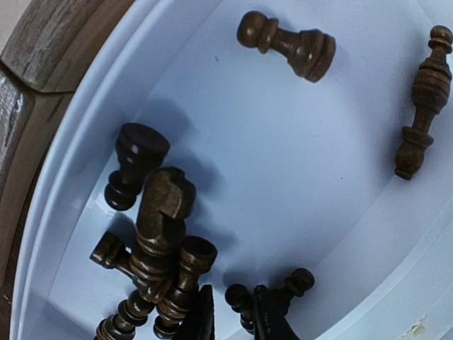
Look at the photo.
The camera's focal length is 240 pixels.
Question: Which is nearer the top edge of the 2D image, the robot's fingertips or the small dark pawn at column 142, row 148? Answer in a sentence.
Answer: The small dark pawn at column 142, row 148 is nearer the top of the 2D image than the robot's fingertips.

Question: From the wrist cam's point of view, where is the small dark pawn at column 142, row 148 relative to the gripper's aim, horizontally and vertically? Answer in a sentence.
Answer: Relative to where the gripper currently aims, the small dark pawn at column 142, row 148 lies 2.5 cm left and 6.7 cm up.

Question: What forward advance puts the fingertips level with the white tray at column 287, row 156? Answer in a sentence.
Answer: The forward distance from the fingertips along the approach axis to the white tray is 1.5 cm.

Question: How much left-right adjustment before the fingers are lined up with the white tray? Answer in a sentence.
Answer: I need to move sideways to line up with the white tray, and the move is 1.8 cm right.

